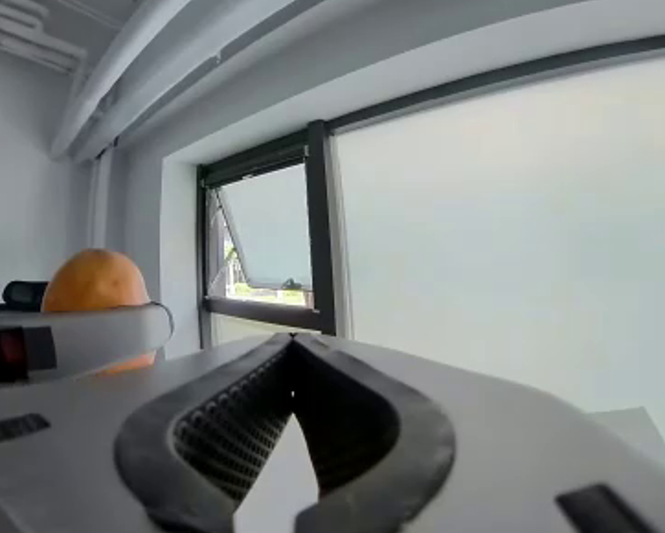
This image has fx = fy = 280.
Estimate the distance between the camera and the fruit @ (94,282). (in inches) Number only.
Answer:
5.0
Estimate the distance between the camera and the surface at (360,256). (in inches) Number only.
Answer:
47.1
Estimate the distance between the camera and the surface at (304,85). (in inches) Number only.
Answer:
32.8
